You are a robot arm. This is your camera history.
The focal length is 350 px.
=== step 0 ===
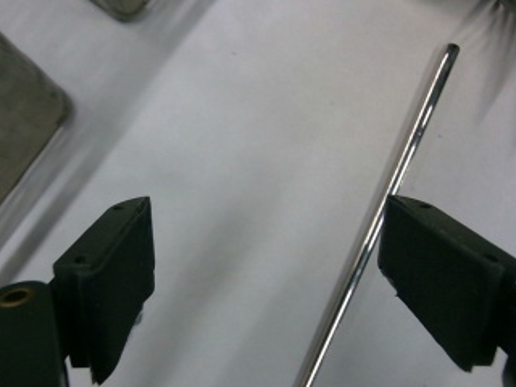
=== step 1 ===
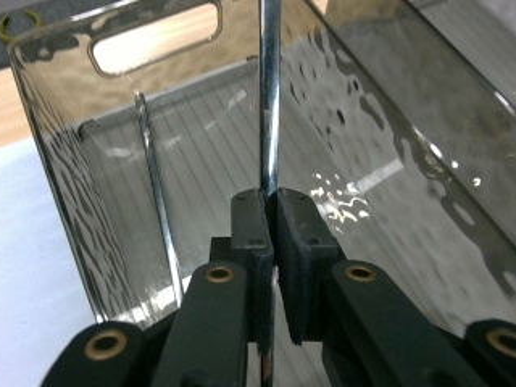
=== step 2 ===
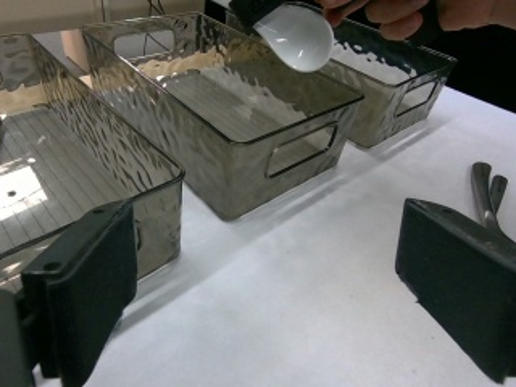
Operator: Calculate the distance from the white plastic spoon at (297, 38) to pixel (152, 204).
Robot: 16.7 centimetres
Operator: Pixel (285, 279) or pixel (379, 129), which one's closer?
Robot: Pixel (285, 279)
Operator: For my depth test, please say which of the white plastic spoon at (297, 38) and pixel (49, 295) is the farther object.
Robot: The white plastic spoon at (297, 38)
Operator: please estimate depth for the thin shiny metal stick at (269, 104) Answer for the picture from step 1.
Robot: 9.1 centimetres
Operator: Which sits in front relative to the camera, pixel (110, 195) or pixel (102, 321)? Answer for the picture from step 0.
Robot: Pixel (102, 321)
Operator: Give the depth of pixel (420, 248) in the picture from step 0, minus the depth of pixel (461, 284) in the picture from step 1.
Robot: -8.7 centimetres
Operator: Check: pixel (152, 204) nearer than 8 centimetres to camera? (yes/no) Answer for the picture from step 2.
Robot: No
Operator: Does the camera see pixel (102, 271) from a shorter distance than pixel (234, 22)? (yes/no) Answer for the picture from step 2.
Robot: Yes
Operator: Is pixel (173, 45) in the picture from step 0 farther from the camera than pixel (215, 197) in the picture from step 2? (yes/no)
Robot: No
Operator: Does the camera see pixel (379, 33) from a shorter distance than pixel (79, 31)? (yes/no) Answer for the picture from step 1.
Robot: No
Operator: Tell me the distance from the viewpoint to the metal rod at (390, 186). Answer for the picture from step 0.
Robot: 17.1 centimetres
